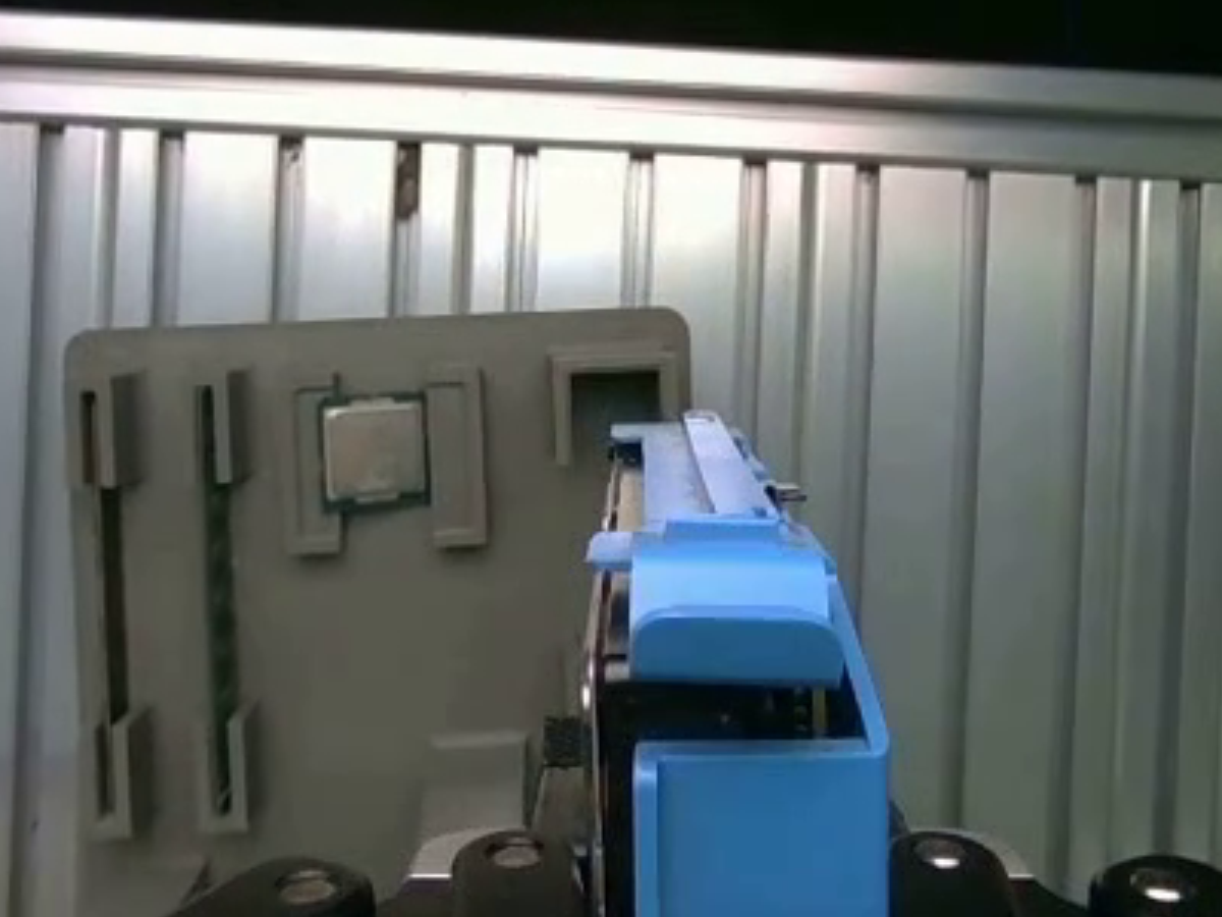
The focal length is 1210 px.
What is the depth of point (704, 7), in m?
1.254
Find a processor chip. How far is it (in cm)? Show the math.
Position in the image: (371, 460)
Opposite edges: (374, 398), (374, 505)
Size in the image = 505 - 398 = 107 px
Real size ≈ 3.5 cm
Depth = focal length · real size / size in the image = 1210 · 3.5 / 107 = 39.6 cm
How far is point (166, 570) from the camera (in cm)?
39.6
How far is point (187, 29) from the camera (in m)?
0.406
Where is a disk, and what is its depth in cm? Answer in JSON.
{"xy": [734, 762], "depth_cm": 10.7}
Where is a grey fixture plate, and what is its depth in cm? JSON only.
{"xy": [365, 732], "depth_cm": 40.2}
